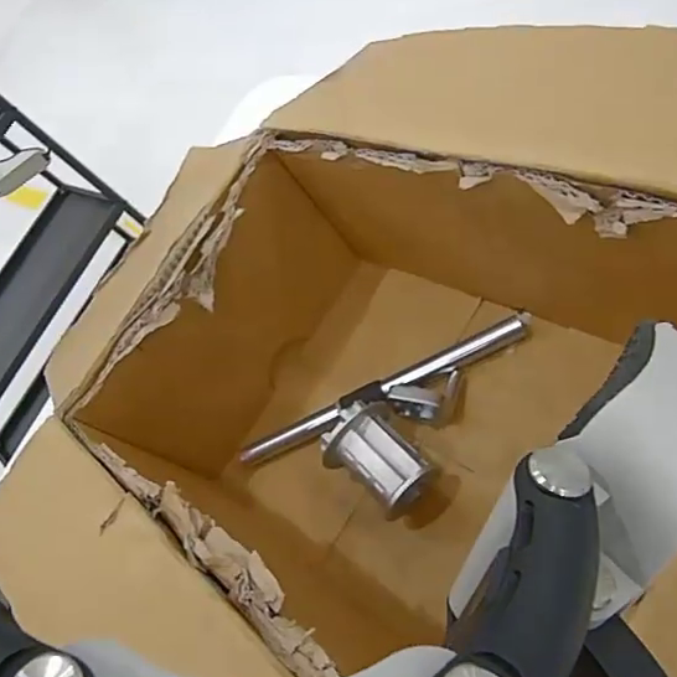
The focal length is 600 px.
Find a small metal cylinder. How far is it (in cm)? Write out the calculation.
Position in the image: (362, 440)
Opposite edges: (338, 421), (424, 490)
Apparent span = sqrt((424 - 338)^2 + (490 - 421)^2) = 110 px
Actual span: about 6.7 cm
Depth = focal length * actual span / apparent span = 600 * 6.7 / 110 = 36.5 cm
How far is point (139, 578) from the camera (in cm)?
27.4
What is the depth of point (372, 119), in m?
0.339
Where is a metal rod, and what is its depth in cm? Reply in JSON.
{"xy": [506, 331], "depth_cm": 38.8}
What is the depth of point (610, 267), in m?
0.287
